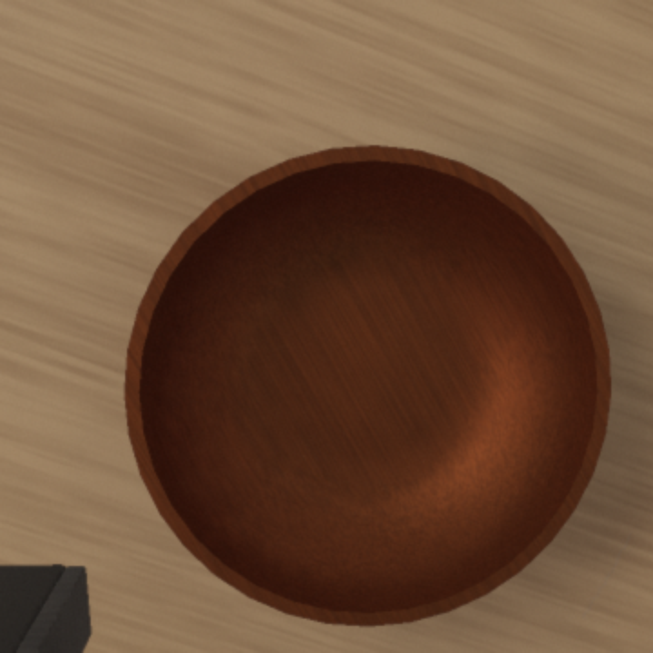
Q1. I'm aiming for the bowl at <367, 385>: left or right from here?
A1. left

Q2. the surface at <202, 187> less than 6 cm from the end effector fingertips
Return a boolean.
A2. false

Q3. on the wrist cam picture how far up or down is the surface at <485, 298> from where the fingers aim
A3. up: 1.3 cm

